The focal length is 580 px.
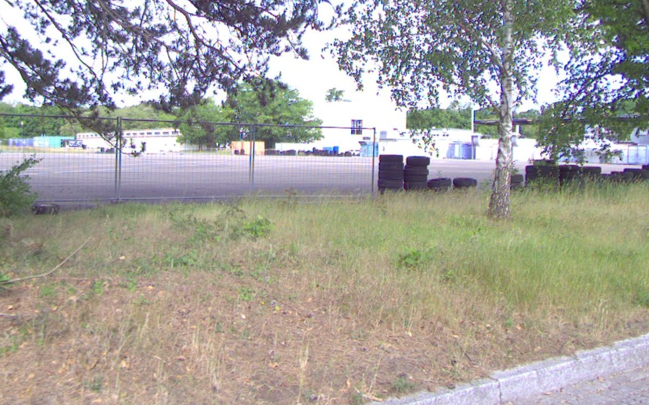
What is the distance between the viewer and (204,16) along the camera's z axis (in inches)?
399

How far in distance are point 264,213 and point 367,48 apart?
3776 millimetres

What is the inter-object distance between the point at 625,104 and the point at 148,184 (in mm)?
13862

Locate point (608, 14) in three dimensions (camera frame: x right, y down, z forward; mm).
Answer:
(6272, -4074, 13790)

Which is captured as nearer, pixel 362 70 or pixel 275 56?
pixel 275 56

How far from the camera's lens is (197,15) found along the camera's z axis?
10.1m

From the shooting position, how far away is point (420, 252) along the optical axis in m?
6.20

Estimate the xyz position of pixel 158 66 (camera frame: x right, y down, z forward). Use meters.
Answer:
(-3.08, -2.43, 10.30)

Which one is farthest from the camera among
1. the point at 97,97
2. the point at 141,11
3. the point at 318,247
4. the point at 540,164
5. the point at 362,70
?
the point at 540,164

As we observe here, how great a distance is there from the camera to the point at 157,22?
9710 mm

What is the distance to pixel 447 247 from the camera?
6.35m

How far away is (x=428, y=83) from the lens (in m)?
11.2

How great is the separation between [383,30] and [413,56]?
1323 mm

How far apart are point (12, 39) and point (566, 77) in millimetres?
13777

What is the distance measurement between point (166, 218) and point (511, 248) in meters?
5.19

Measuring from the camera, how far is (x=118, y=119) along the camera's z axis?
12.7 meters

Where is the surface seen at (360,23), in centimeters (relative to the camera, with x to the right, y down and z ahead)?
(67, -321, 1081)

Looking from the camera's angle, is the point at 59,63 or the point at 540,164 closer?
the point at 59,63

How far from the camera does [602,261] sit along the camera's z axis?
6905 millimetres

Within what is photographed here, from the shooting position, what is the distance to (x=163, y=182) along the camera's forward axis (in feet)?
64.8

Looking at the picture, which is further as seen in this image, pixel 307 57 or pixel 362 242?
pixel 307 57

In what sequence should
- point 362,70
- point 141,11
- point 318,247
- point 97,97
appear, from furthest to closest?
point 362,70 > point 97,97 > point 141,11 > point 318,247

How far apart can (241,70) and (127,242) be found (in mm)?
5925
